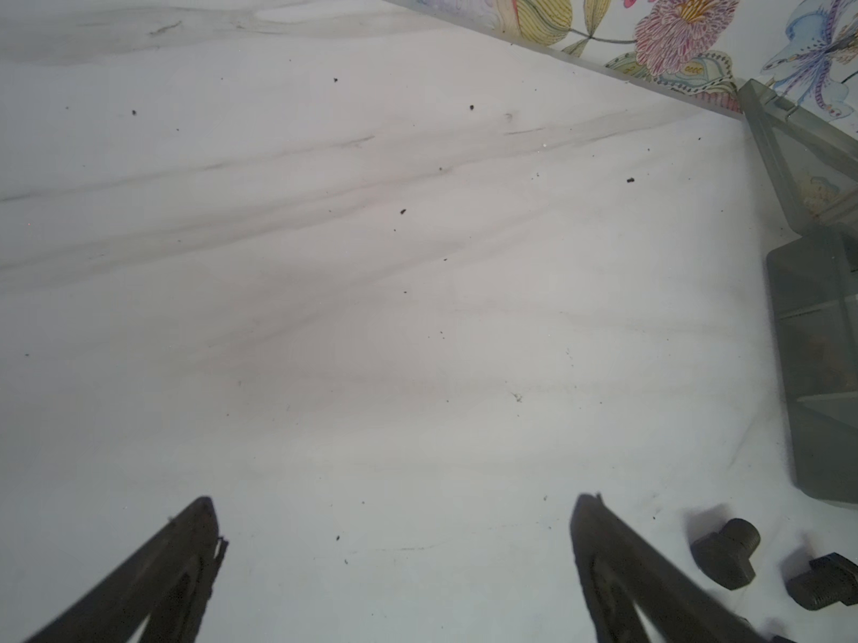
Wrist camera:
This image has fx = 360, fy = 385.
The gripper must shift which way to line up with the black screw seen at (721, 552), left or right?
right
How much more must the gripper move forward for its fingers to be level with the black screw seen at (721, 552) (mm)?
61 millimetres
